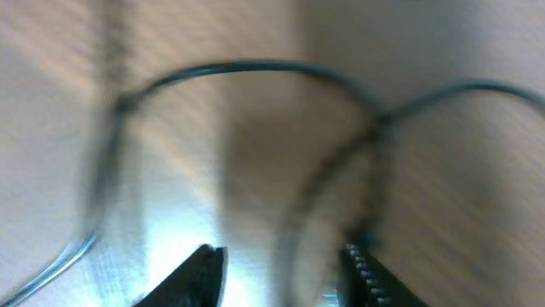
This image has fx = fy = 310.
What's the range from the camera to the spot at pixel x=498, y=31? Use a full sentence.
Measured from the camera, the spot at pixel x=498, y=31 is 0.170 meters away.

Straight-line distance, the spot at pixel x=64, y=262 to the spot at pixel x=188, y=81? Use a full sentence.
Measured point to point, the spot at pixel x=64, y=262 and the spot at pixel x=188, y=81 are 0.101 meters apart.

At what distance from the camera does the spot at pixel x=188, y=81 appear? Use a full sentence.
The camera sees the spot at pixel x=188, y=81 at a depth of 0.152 meters.

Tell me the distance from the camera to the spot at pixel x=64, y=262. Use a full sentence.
Looking through the camera, the spot at pixel x=64, y=262 is about 0.143 meters away.

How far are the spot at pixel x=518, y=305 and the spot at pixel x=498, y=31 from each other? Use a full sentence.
The vector from the spot at pixel x=518, y=305 to the spot at pixel x=498, y=31 has a length of 0.154 meters.

